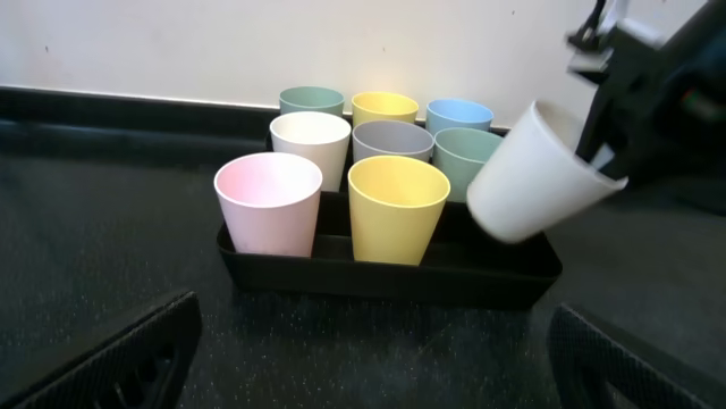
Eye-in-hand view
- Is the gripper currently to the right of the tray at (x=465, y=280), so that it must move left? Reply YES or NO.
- NO.
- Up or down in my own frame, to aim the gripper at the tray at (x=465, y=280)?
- Down.
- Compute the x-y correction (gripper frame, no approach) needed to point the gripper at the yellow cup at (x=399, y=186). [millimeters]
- 24 mm to the right, 52 mm down.
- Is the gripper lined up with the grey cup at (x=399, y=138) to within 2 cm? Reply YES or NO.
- NO.
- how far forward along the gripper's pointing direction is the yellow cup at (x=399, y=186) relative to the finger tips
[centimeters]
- About 22.0 cm.
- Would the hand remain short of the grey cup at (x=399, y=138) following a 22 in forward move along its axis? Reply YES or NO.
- NO.
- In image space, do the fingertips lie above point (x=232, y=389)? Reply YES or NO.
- YES.
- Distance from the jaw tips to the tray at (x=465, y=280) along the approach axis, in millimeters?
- About 154 mm.
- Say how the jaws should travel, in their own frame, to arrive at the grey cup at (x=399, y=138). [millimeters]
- 26 mm to the right, 33 mm down, 301 mm forward.
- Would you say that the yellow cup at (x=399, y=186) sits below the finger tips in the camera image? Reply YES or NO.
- NO.
